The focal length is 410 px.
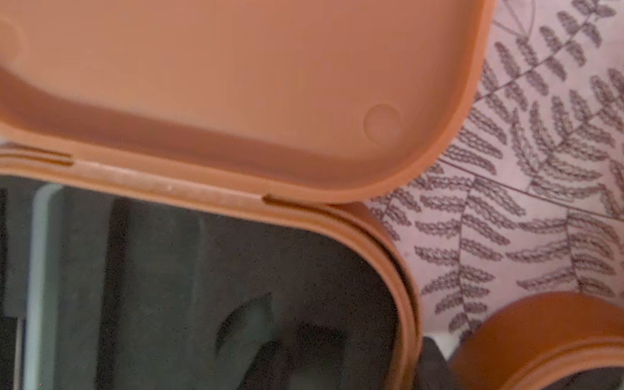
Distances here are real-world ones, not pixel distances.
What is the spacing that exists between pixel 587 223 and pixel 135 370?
11.4 centimetres

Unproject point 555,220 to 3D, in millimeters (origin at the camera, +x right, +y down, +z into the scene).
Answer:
(59, 6, 96)

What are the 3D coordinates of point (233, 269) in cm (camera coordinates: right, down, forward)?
(-1.7, 1.5, 9.3)

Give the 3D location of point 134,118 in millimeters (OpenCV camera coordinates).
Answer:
(-37, -16, 88)

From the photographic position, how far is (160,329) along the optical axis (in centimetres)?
10.3

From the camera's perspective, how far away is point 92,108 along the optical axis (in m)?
0.088

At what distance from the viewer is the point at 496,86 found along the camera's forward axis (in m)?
0.088

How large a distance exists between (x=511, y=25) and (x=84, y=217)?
4.01 inches

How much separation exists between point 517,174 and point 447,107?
2.8cm

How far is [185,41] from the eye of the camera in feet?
0.269

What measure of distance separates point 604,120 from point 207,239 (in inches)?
3.69

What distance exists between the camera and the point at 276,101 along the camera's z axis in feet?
0.278

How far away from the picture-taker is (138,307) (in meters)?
0.102

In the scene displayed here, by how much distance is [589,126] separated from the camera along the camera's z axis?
0.293ft

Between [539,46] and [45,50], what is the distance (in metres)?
0.104

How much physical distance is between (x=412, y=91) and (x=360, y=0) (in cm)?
2.1

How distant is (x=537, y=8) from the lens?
3.23 inches

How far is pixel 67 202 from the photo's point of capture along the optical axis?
0.094m
